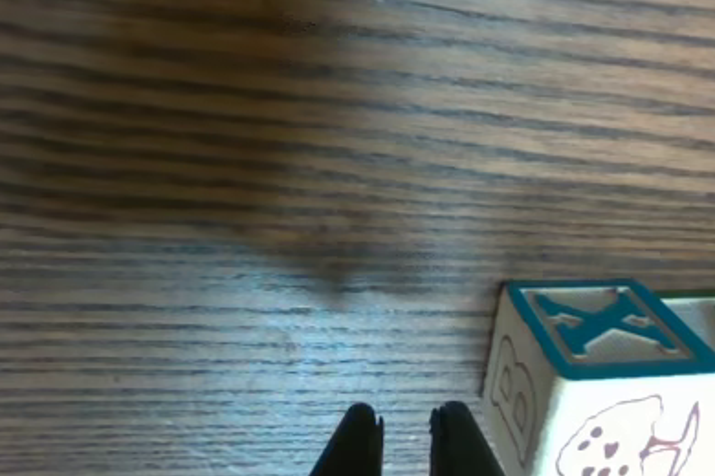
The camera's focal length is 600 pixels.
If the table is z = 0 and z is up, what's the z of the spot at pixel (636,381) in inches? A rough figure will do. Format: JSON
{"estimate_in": 1}
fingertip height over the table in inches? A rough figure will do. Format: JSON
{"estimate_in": 1}
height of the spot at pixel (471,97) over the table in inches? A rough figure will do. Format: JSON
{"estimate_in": 0}
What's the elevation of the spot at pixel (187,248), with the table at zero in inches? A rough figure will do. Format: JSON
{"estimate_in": 0}
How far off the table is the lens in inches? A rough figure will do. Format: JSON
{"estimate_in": 4}
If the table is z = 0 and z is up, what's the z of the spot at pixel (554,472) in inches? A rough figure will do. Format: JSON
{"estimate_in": 1}
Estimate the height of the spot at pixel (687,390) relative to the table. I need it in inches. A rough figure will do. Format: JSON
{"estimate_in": 1}
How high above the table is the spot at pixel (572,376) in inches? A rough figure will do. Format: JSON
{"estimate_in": 1}
